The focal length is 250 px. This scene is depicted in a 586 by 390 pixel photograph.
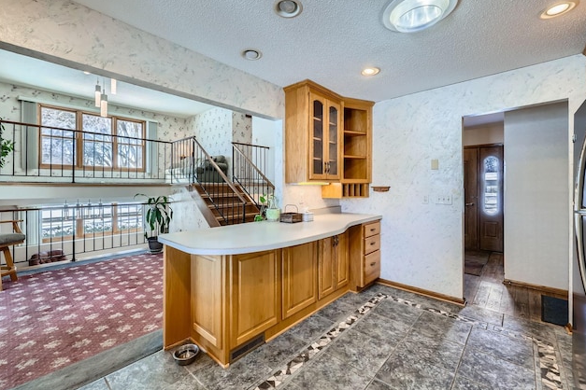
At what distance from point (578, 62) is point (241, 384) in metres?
3.74

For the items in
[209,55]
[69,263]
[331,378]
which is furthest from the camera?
[69,263]

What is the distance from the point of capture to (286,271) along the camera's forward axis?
2.24m

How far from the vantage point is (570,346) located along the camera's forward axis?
2.03 m

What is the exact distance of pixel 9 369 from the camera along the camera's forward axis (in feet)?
5.96

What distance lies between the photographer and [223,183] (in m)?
5.38

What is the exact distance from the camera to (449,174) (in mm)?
2925

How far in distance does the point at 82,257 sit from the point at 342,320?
18.5 ft

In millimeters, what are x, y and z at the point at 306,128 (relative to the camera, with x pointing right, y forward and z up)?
(147, 2847, 749)

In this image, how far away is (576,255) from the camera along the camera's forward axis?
4.84 ft

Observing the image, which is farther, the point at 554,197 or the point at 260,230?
the point at 554,197

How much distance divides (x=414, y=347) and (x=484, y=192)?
435 cm

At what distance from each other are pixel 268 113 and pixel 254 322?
6.85 feet

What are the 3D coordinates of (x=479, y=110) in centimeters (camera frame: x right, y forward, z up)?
(198, 270, 90)

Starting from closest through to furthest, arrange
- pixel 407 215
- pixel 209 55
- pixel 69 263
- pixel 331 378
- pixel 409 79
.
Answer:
pixel 331 378 < pixel 209 55 < pixel 409 79 < pixel 407 215 < pixel 69 263

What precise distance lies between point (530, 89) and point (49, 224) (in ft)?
27.7

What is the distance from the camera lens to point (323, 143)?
10.1ft

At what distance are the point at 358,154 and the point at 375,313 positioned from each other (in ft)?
6.78

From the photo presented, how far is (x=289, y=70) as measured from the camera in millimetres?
2518

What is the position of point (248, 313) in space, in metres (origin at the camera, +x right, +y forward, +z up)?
(-0.34, 1.96, -0.91)

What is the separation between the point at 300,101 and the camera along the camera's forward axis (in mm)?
2880

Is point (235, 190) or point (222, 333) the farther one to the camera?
point (235, 190)

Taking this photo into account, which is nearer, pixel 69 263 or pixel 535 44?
pixel 535 44
